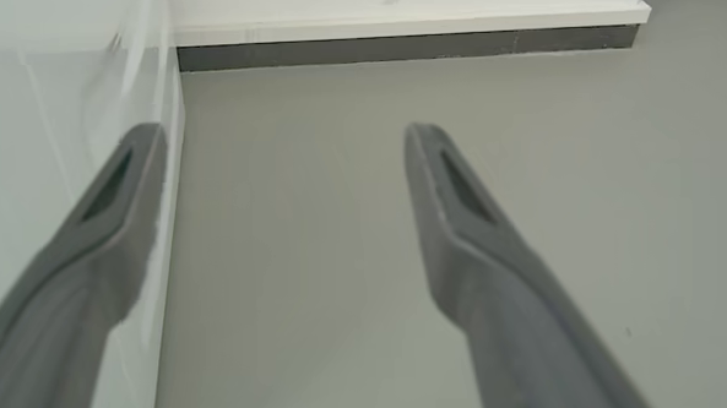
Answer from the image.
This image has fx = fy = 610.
> What's farther from the viewpoint: the spot at column 332, row 320 or the spot at column 535, row 195?
The spot at column 535, row 195.
> Quick one: the spot at column 223, row 376 nearer the lens than the spot at column 223, row 136?
Yes.
> The spot at column 251, row 379 is it farther from camera than the spot at column 636, row 223?
No.
> The spot at column 278, row 368 is how far from the camera?
56.6 cm.
> I need the actual distance from the spot at column 278, row 368 to the spot at column 332, row 320, not the on-screen one.
7.0 cm.
